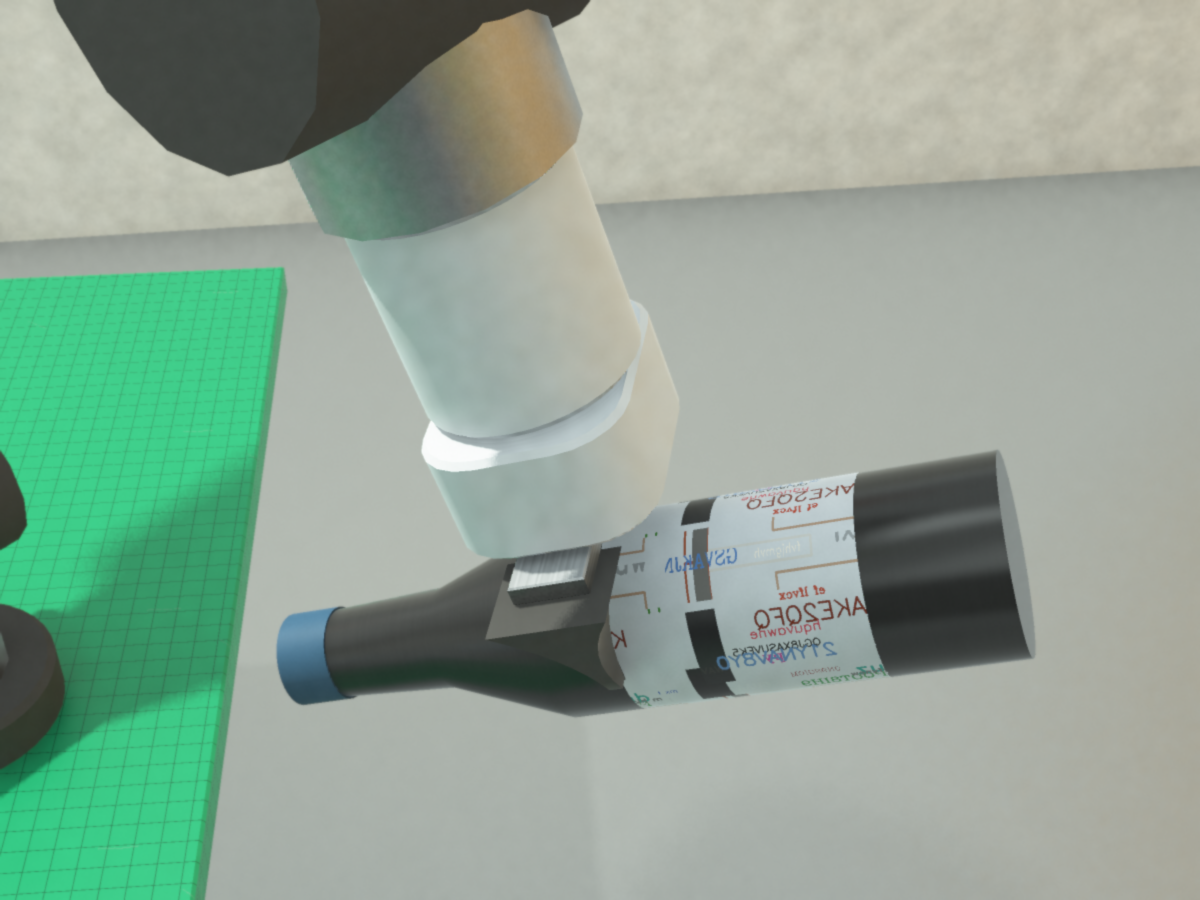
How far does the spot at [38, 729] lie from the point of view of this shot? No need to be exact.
3 ft
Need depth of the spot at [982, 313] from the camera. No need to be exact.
9 ft
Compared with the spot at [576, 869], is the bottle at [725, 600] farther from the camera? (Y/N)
N
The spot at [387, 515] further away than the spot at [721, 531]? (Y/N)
Y
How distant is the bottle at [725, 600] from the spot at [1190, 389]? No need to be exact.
8 ft
